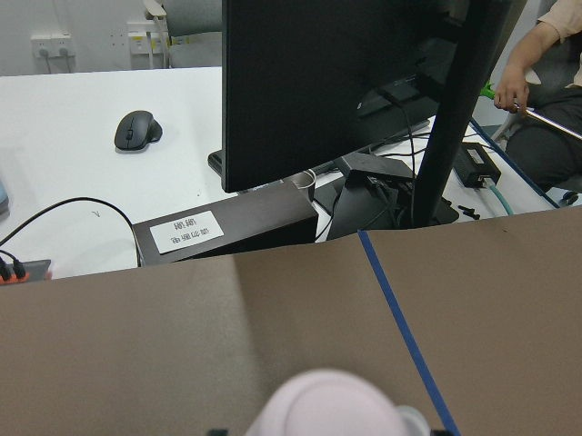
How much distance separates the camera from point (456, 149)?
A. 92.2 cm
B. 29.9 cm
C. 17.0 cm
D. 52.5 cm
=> D
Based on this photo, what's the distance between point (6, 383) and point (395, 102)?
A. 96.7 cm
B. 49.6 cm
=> B
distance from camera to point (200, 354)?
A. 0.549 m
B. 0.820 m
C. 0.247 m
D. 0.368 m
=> D
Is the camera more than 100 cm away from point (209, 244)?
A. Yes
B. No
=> B
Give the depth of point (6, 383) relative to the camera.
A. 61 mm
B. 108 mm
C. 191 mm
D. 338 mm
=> D
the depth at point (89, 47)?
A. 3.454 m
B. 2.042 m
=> B
